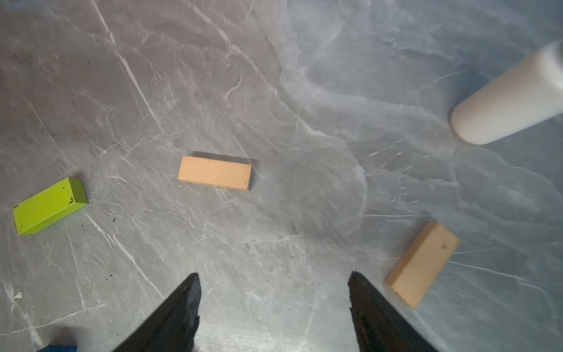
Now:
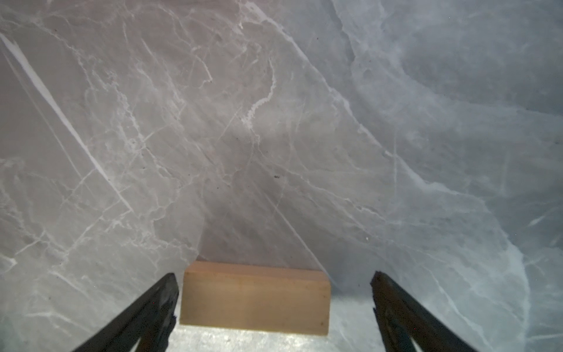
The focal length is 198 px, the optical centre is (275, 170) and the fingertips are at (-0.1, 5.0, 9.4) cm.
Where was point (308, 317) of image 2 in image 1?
[238, 179]
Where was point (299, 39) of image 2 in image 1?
[256, 62]
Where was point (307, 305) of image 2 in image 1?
[238, 173]
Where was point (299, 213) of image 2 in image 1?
[245, 140]
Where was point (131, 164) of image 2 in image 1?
[167, 112]
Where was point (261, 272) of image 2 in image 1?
[220, 161]
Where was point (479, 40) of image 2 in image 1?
[348, 65]
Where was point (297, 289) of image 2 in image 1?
[234, 166]
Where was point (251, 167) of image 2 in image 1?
[224, 117]
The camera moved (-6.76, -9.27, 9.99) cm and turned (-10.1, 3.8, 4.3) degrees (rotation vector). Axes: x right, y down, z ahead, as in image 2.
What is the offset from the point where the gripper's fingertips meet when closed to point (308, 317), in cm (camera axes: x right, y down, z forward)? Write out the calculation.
Match in image 1: (238, 179)
Lens distortion: small
Without the rotation = (238, 179) rotated by (10.1, -3.8, -4.3) degrees = (223, 147)
Shift in y = 147 - 317 = -170 px
Pixels from centre = 147 - 170 = -23 px
Depth = (focal length × move down - pixels from centre × move ahead) / shift = (198 × (-9.27) - (-23) × 9.99) / (-170) = (-1835.46 - (-229.77)) / (-170) = -1605.69 / (-170) = 9.4 cm
Right of the camera ≈ 1.6 cm
Down from the camera ≈ 6.6 cm
From the fingertips = (right, down, depth) - fingertips = (1.6, 6.6, 9.4) - (-0.1, 5.0, 9.4) = (1.7, 1.6, 0.0) cm
Between the fingers? maybe
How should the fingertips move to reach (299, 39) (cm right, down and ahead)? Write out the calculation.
Match in image 1: (256, 62)
Lens distortion: small
Without the rotation = (256, 62) rotated by (10.1, -3.8, -4.3) degrees = (229, 12)
Shift in x = 229 - 299 = -70 px
Pixels from centre = 229 - 275 = -46 px
Depth = (focal length × move right - pixels from centre × move ahead) / shift = (198 × (-6.76) - (-46) × 9.99) / (-70) = (-1338.48 - (-459.54)) / (-70) = -878.94 / (-70) = 12.6 cm
Right of the camera ≈ 1.6 cm
Down from the camera ≈ -7.8 cm
From the fingertips = (right, down, depth) - fingertips = (1.6, -7.8, 12.6) - (-0.1, 5.0, 9.4) = (1.7, -12.8, 3.2) cm
Between the fingers? no
